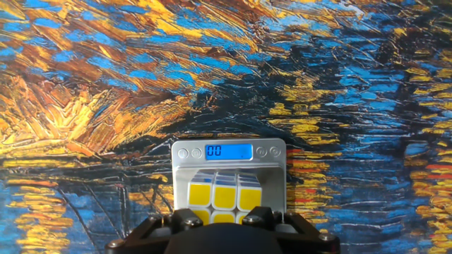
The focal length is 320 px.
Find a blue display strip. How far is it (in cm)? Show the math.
Position in the image: (228, 151)
Edges: (205, 152), (252, 152)
Size in pixels = 252 − 205 = 47 px
Real size ≈ 4.3 cm
Distance from the camera = focal length × real size ÷ size in pixels = 320 × 4.3 ÷ 47 = 29.3 cm
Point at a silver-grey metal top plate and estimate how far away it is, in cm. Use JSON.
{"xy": [185, 164], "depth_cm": 29.4}
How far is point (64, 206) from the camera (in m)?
0.31
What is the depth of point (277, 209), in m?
0.30
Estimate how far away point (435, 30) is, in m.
0.28
